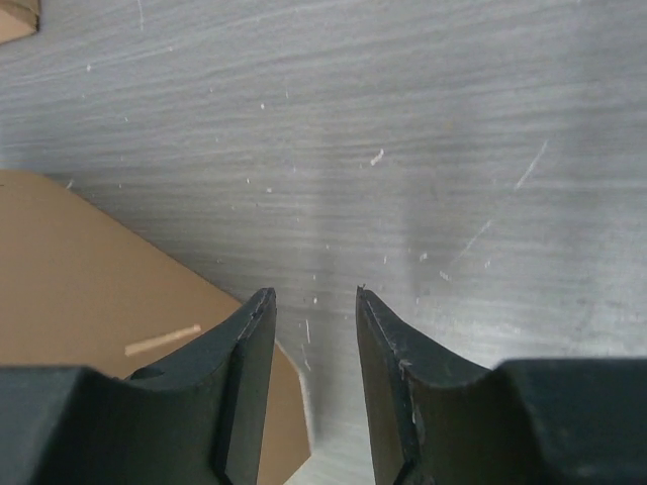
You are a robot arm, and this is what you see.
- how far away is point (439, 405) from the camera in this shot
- roughly 0.048m
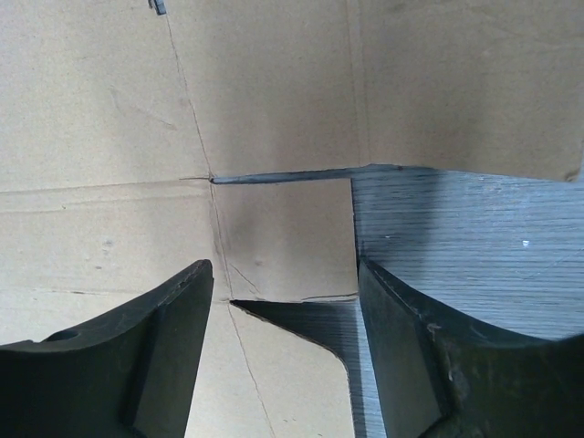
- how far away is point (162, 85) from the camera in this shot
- roughly 0.135m
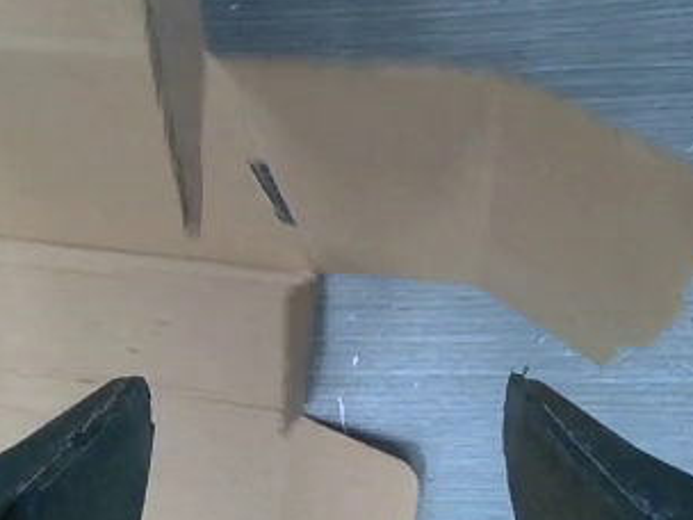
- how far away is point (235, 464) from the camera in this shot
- roughly 0.381m
